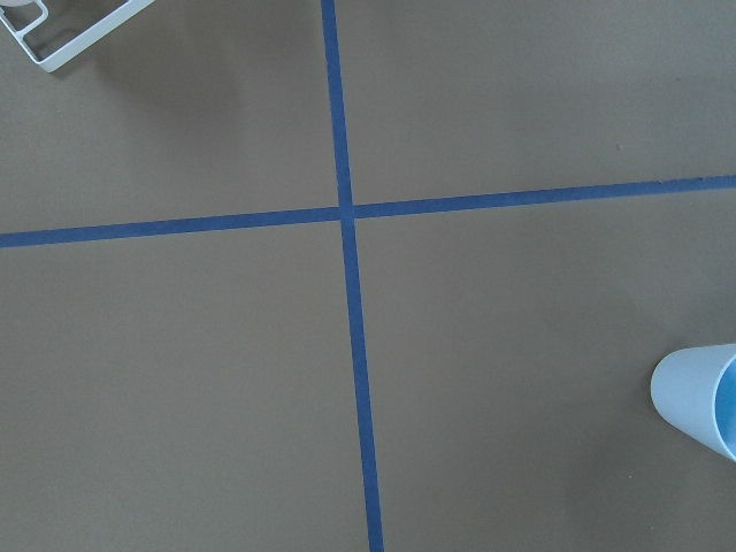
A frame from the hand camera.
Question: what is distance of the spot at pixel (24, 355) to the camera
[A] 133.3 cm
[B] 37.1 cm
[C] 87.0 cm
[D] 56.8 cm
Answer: B

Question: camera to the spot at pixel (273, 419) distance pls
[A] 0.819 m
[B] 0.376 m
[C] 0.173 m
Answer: B

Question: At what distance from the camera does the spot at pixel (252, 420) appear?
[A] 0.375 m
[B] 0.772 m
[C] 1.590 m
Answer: A

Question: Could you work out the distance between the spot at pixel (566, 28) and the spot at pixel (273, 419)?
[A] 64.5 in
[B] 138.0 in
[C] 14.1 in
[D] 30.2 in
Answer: C

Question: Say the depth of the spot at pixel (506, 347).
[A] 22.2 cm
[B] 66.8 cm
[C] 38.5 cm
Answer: C

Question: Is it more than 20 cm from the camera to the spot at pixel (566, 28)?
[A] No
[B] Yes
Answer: B

